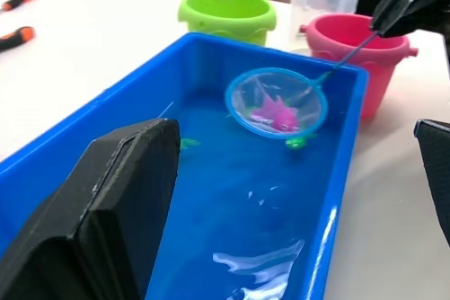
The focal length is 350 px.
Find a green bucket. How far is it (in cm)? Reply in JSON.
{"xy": [239, 22], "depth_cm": 36.6}
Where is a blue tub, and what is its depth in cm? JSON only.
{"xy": [242, 261], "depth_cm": 23.1}
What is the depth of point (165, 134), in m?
0.08
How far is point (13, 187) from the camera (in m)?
0.20
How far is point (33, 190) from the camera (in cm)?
21.5
